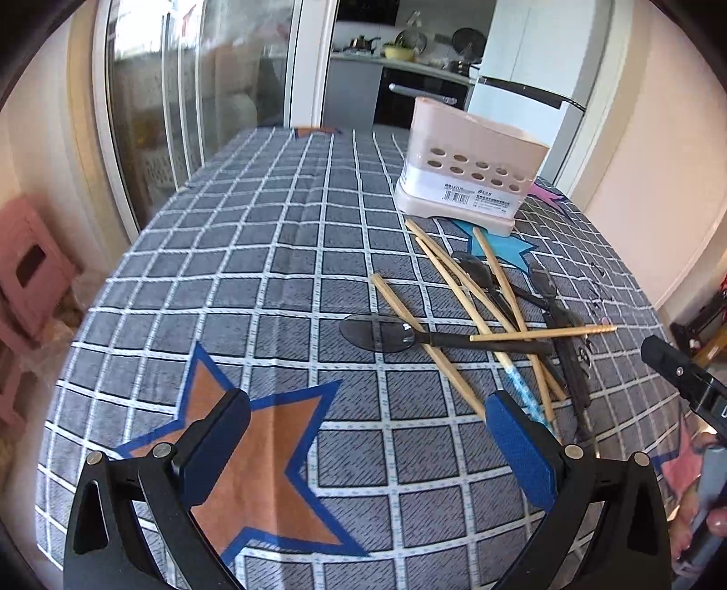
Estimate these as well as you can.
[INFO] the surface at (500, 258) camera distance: 27.6 centimeters
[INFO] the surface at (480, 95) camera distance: 99.5 centimeters
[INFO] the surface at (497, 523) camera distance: 10.5 centimeters
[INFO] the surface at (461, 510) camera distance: 11.0 centimeters
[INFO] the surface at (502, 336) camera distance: 19.2 centimeters
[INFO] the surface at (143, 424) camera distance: 11.0 centimeters
